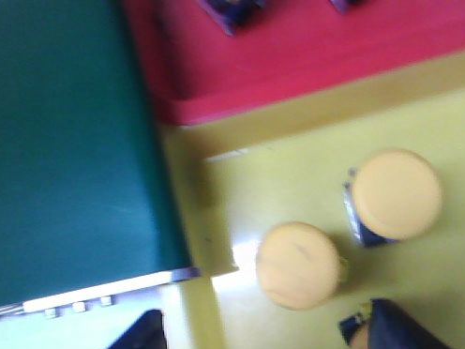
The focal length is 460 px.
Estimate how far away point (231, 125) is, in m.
0.259
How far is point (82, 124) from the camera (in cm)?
22.0
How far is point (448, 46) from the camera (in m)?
0.240
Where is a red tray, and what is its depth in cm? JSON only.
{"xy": [298, 47], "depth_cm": 27.8}
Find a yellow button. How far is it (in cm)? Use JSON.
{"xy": [396, 187], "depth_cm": 19.9}
